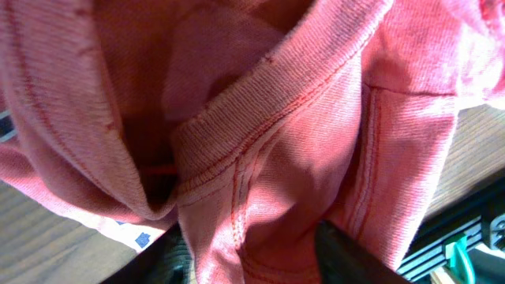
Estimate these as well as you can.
How far do you have to raise or lower the gripper, in its own frame, to point straight at the red fabric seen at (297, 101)? Report lengths in centimetres.
Go 5.1 cm up.
Is the target, the red fabric, left or right of where the fingers are?
From what I can see, right.
